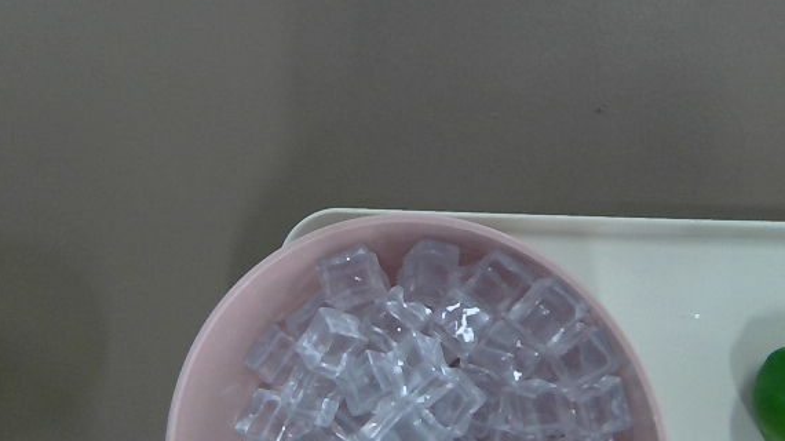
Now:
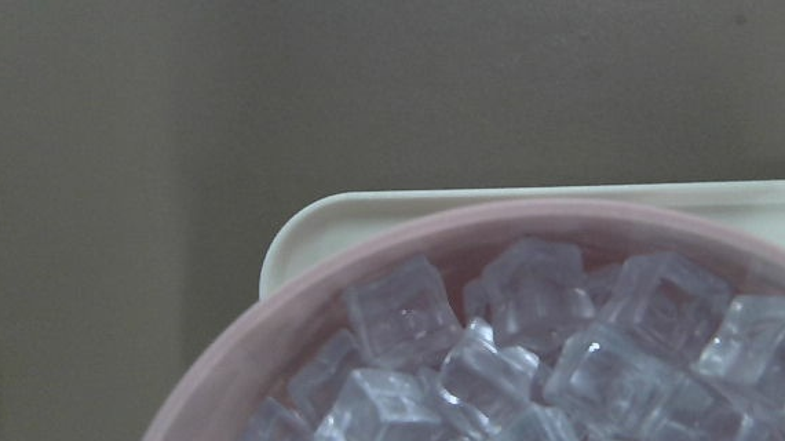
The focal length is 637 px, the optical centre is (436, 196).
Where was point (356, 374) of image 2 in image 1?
[320, 309]
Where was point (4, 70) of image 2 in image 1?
[131, 119]
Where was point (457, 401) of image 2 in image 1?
[380, 331]
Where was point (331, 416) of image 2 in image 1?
[305, 334]
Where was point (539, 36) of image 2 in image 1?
[468, 116]
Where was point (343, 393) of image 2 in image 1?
[313, 321]
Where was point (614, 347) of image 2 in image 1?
[468, 304]
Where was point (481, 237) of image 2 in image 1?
[399, 237]
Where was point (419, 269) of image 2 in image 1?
[363, 253]
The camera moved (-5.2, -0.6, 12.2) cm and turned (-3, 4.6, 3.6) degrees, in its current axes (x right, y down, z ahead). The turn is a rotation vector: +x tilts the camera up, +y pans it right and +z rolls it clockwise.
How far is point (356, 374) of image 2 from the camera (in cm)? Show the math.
Same point in image 1: (320, 309)
Lens distortion: small
Corrected for the turn = (320, 309) rotated by (3, -4.6, -3.6) degrees = (274, 285)
Disparity in y = 285 - 374 = -89 px
Pixels from centre = 285 - 196 = 89 px
Depth = (focal length · move down - pixels from centre · move ahead) / disparity = (637 · (-0.6) - 89 · 12.2) / (-89) = (-382.2 - 1085.8) / (-89) = -1468 / (-89) = 16.5 cm
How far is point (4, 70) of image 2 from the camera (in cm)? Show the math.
Same point in image 1: (131, 119)
Lens distortion: small
Corrected for the turn = (131, 119) rotated by (3, -4.6, -3.6) degrees = (57, 103)
Disparity in x = 57 - 4 = 53 px
Pixels from centre = 57 - 436 = -379 px
Depth = (focal length · move right - pixels from centre · move ahead) / disparity = (637 · (-5.2) - (-379) · 12.2) / 53 = (-3312.4 - (-4623.8)) / 53 = 1311.4 / 53 = 24.7 cm
